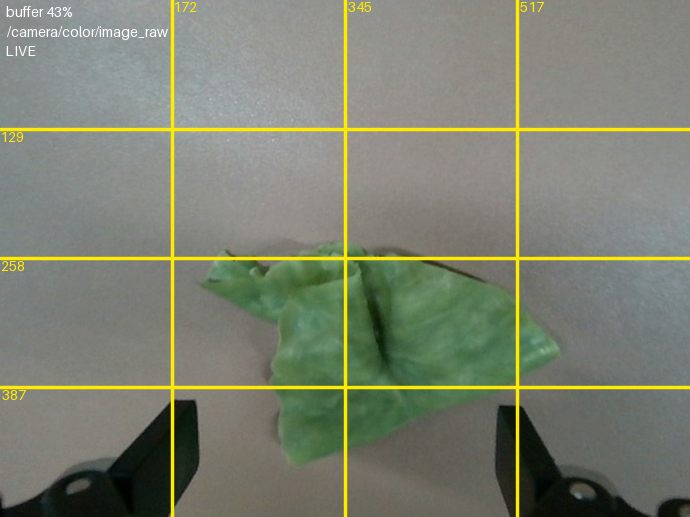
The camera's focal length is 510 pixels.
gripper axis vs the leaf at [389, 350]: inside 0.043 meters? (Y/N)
Y
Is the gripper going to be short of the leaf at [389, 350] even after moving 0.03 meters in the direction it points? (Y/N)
Y
